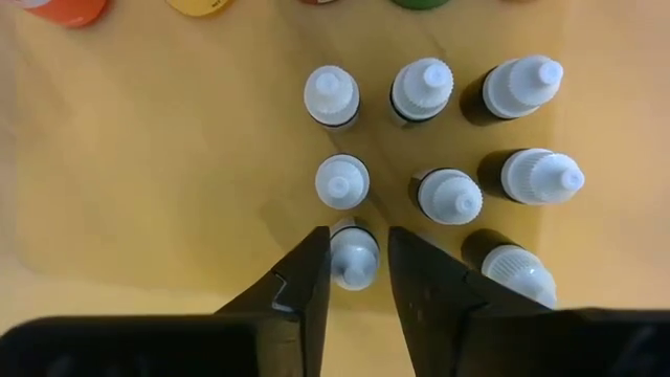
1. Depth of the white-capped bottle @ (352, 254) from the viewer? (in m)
approx. 0.101 m
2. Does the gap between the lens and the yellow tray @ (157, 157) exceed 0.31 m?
no
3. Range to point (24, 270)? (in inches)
approx. 6.2 in
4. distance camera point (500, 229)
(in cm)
approx. 14.0 cm
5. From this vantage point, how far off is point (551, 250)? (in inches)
approx. 5.5 in
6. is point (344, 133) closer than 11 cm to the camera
no
